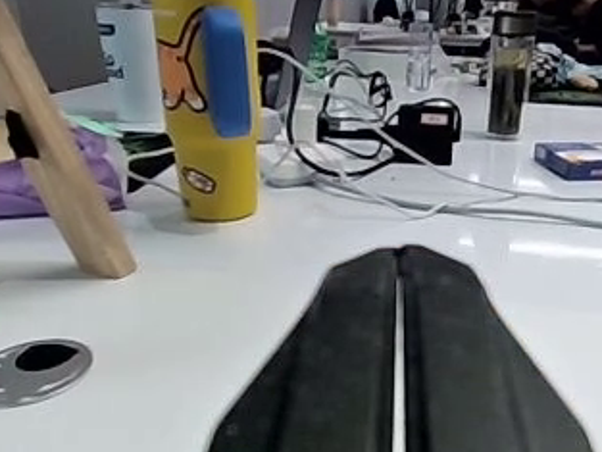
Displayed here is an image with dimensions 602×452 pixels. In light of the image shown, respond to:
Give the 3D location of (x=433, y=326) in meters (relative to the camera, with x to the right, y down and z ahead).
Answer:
(0.016, 0.012, 0.070)

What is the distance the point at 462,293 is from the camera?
0.251 feet

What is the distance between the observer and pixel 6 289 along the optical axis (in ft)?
1.398

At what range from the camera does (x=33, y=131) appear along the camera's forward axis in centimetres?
37.4

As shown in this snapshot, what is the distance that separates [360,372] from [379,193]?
1.851 ft

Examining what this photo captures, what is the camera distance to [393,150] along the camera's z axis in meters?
0.756

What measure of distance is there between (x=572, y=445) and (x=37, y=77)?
1.222ft

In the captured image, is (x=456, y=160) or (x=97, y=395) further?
(x=456, y=160)

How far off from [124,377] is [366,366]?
280 mm

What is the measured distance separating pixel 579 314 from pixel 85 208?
0.333 metres

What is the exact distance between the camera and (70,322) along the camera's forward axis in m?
0.379

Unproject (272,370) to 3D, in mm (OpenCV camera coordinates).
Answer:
(-3, 17, 70)

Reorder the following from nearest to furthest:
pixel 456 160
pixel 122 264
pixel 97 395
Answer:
pixel 97 395 < pixel 122 264 < pixel 456 160

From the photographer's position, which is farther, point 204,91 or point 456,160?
point 456,160

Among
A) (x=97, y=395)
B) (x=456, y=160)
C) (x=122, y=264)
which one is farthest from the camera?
(x=456, y=160)

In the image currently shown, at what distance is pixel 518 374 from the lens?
0.065 metres

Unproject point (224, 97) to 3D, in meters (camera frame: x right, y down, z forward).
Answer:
(-0.058, -0.100, 0.471)

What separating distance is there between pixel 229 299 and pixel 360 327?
335mm

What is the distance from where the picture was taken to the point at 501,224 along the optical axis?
0.526 metres

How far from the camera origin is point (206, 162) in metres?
0.527

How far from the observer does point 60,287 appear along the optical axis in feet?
1.391

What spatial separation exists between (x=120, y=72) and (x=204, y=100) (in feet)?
1.578
